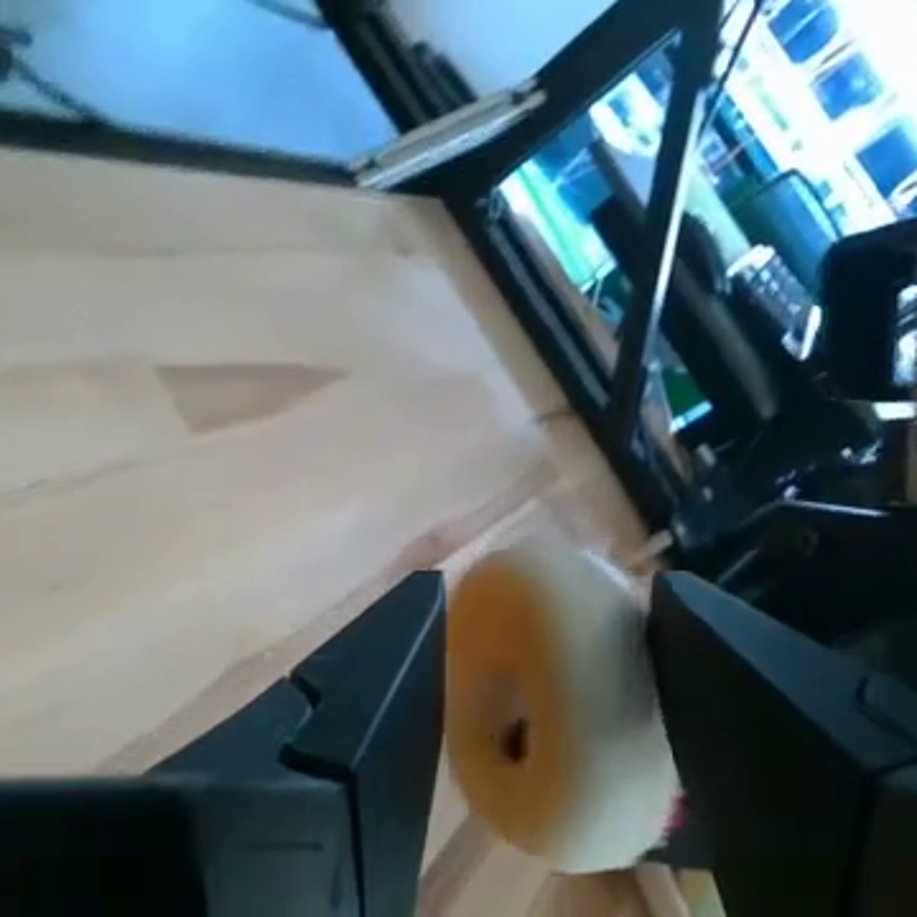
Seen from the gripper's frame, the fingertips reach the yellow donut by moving 0.002 m left, 0.012 m down and 0.012 m back.
